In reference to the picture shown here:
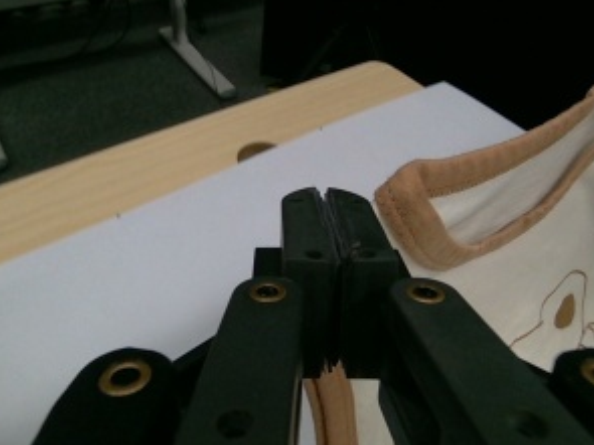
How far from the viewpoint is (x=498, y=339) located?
0.207 ft

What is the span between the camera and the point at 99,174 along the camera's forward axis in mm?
379

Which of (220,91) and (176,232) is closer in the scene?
(176,232)

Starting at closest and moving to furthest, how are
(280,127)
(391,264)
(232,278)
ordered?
(391,264), (232,278), (280,127)

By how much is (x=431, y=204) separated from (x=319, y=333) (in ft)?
0.18

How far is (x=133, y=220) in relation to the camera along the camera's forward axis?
32.5 cm

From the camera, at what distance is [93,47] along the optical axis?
1.61 metres

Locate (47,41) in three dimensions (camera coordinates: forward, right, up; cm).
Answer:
(160.3, -93.1, 67.6)

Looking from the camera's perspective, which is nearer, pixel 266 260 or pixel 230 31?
pixel 266 260

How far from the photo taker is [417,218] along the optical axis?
117 mm

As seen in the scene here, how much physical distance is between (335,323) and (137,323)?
0.22 m

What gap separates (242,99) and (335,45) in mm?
365

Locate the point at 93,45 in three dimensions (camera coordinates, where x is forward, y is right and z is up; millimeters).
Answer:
(1622, -765, 667)

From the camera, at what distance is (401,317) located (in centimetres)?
7.0

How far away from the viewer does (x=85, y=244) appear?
0.31 metres

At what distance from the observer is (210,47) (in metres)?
1.71

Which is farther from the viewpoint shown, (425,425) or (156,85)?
(156,85)

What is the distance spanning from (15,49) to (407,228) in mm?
1874

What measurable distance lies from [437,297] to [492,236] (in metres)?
0.09

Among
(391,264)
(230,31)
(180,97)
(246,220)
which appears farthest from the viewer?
(230,31)

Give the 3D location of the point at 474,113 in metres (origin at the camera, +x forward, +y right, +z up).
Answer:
(0.471, 0.191, 0.117)

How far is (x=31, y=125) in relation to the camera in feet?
4.26

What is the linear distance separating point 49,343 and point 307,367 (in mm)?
232
